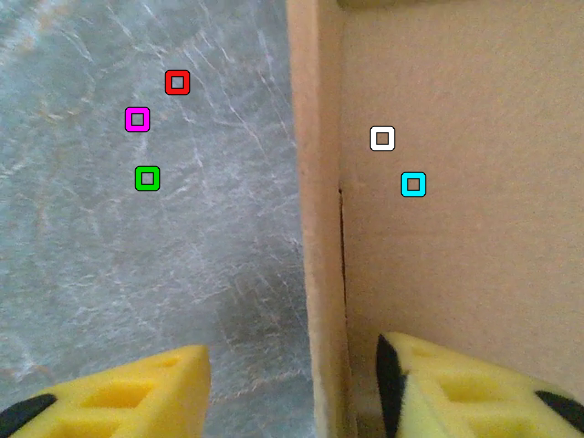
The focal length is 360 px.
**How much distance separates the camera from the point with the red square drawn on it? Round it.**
approximately 0.11 m

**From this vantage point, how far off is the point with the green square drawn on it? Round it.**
approximately 0.12 m

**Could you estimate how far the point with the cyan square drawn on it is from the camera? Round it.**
approximately 0.10 m

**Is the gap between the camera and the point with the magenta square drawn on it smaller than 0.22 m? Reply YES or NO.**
YES

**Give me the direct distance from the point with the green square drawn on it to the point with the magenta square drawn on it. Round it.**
approximately 0.02 m

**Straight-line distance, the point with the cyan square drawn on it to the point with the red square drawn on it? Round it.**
approximately 0.08 m

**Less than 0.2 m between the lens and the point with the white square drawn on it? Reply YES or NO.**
YES

